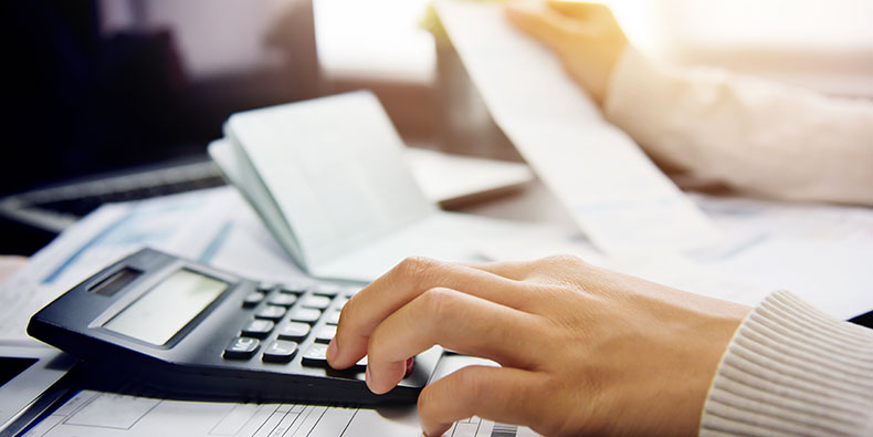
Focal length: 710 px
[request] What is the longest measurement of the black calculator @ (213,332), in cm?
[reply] 13.5cm
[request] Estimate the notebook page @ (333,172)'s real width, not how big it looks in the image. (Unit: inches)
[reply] 3.9in
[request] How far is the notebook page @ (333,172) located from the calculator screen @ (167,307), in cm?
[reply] 12.2cm
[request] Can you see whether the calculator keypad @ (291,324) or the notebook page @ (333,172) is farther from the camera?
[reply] The notebook page
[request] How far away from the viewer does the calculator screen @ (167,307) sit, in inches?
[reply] 10.2in
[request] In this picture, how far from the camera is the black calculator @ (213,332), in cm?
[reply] 24.7cm
